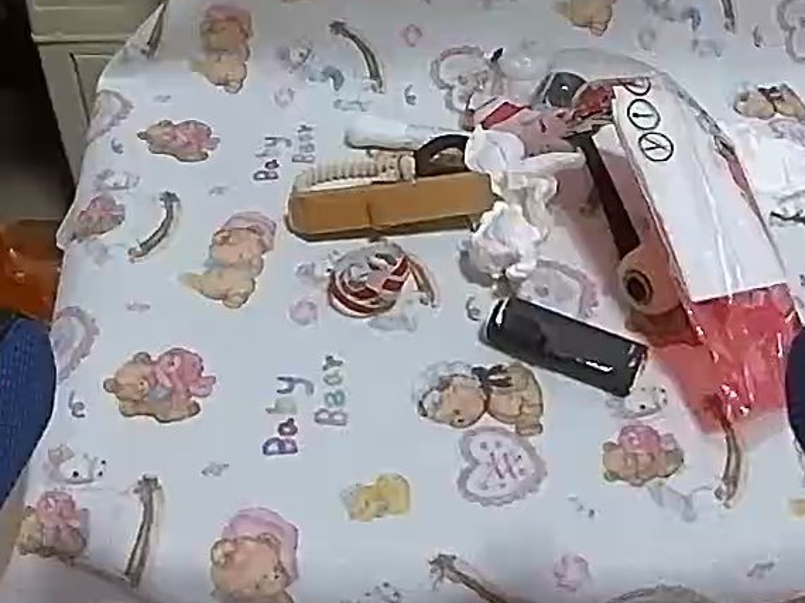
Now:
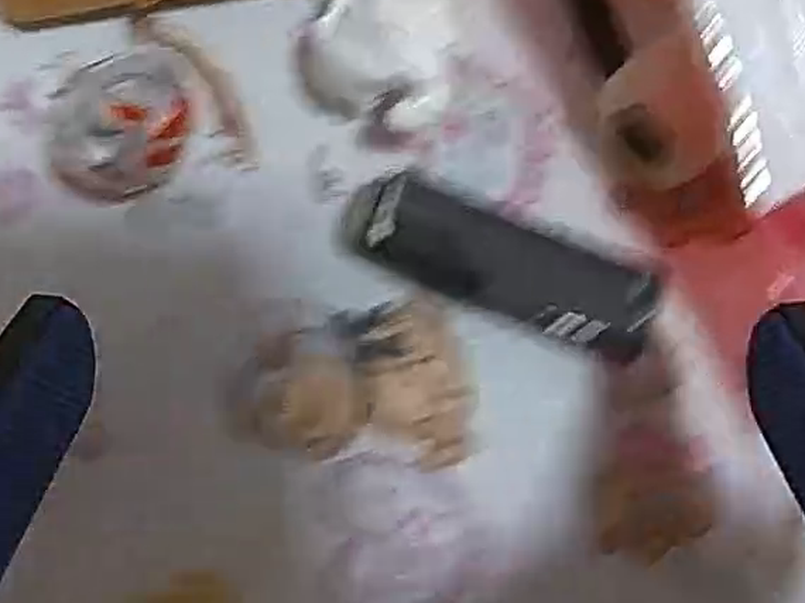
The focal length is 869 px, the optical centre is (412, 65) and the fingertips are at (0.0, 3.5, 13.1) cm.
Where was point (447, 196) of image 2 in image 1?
[531, 304]
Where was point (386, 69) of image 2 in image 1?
[503, 249]
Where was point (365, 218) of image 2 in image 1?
[490, 320]
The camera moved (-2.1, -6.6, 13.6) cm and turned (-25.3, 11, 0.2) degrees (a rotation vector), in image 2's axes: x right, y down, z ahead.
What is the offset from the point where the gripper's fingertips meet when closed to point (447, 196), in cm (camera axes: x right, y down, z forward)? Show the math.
In image 1: (531, 304)
Lens distortion: small
With the camera's turn undone = (531, 304) rotated by (25.3, -11, -0.2) degrees = (360, -89)
Disparity in y = -89 - 196 = -285 px
Pixels from centre = -89 - 65 = -154 px
Depth = (focal length * move down - pixels from centre * move ahead) / disparity = (869 * (-6.6) - (-154) * 13.6) / (-285) = (-5735.4 - (-2094.4)) / (-285) = -3641 / (-285) = 12.8 cm
Right of the camera = (x - centre x) * depth / focal length = (447 - 412) * 12.8 / 869 = 0.5 cm
Down from the camera = (y - centre y) * depth / focal length = (196 - 65) * 12.8 / 869 = 1.9 cm
From the fingertips = (right, down, depth) - fingertips = (0.5, 1.9, 12.8) - (0.0, 3.5, 13.1) = (0.5, -1.6, -0.3) cm
Would closing now pinch that exact spot? maybe
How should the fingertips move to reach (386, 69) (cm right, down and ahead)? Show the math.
In image 1: (503, 249)
Lens distortion: small
With the camera's turn undone = (503, 249) rotated by (25.3, -11, -0.2) degrees = (333, -142)
Disparity in y = -142 - 69 = -211 px
Pixels from centre = -142 - 65 = -207 px
Depth = (focal length * move down - pixels from centre * move ahead) / disparity = (869 * (-6.6) - (-207) * 13.6) / (-211) = (-5735.4 - (-2815.2)) / (-211) = -2920.2 / (-211) = 13.8 cm
Right of the camera = (x - centre x) * depth / focal length = (386 - 412) * 13.8 / 869 = -0.4 cm
Down from the camera = (y - centre y) * depth / focal length = (69 - 65) * 13.8 / 869 = 0.1 cm
From the fingertips = (right, down, depth) - fingertips = (-0.4, 0.1, 13.8) - (0.0, 3.5, 13.1) = (-0.4, -3.4, 0.7) cm
Would closing now pinch that exact spot? no
